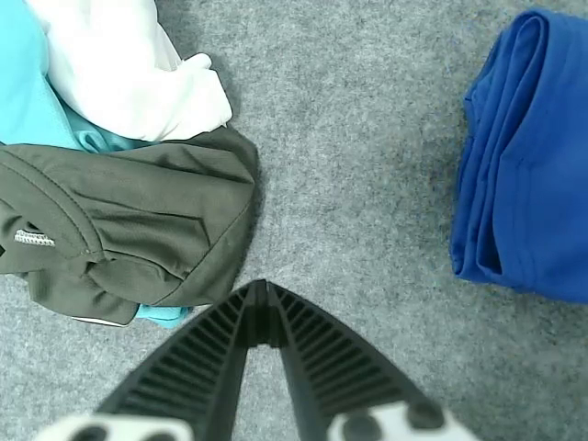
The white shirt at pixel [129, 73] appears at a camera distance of 22.8 cm.
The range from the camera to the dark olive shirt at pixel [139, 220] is 22.3 cm.
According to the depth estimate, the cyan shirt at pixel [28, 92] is 21.5 cm from the camera.
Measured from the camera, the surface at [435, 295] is 24.7 cm away.
